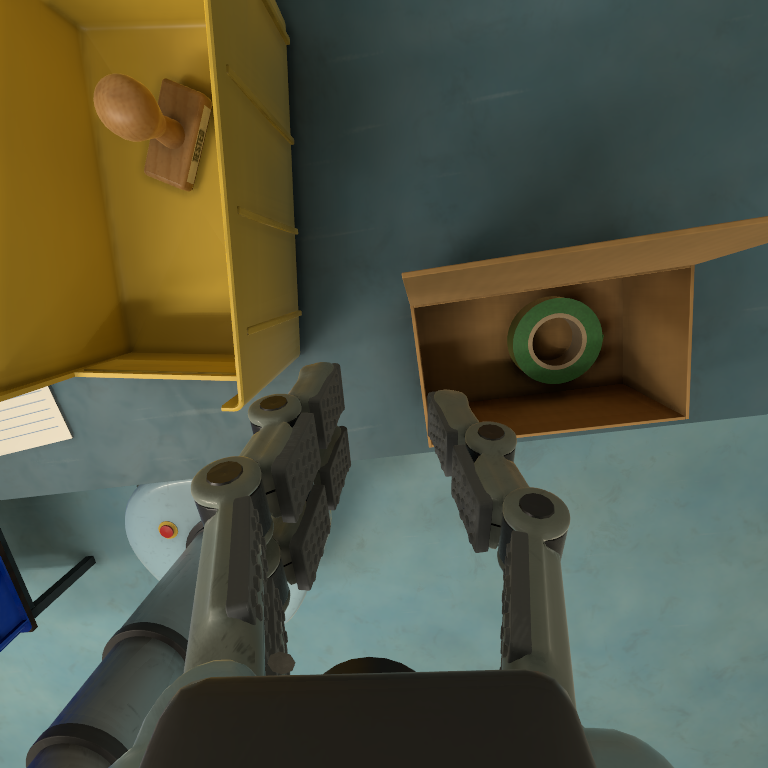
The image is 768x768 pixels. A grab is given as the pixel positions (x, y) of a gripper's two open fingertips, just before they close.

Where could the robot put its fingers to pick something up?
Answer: [[88, 96], [205, 141]]

